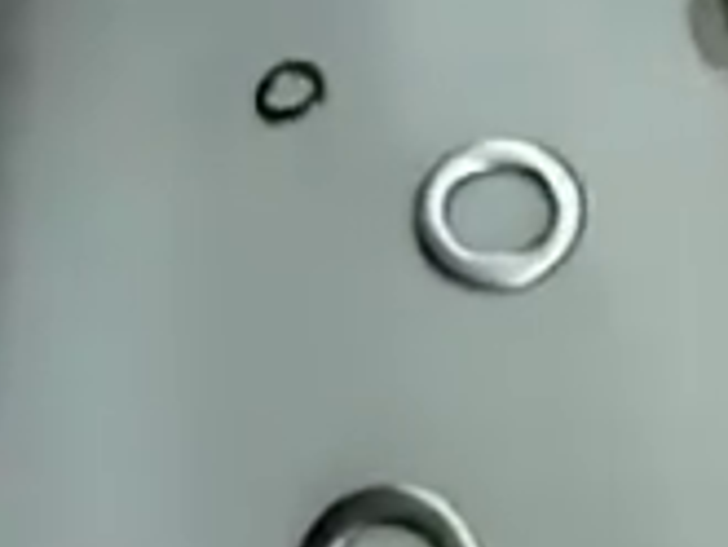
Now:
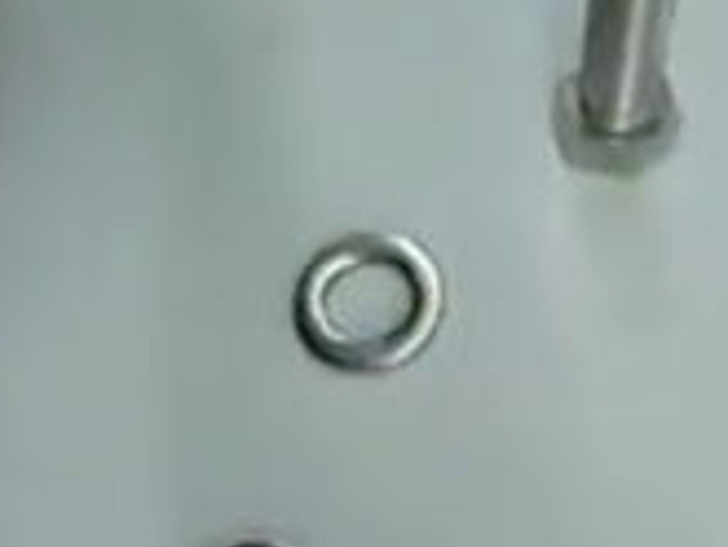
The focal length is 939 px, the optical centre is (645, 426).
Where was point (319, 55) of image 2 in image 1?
out of view
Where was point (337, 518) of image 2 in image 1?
[474, 455]
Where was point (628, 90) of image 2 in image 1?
out of view
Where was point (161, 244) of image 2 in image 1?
[253, 163]
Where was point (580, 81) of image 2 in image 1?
out of view
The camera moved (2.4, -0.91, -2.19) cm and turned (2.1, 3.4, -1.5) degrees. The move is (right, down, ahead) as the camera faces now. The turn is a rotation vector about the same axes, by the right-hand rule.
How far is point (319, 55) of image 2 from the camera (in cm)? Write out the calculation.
In image 1: out of view, so can't triangulate
Depth ≈ 23.7 cm
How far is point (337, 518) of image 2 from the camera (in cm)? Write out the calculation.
In image 1: (474, 455)
Lens distortion: too large to triangulate
Depth ≈ 19.4 cm
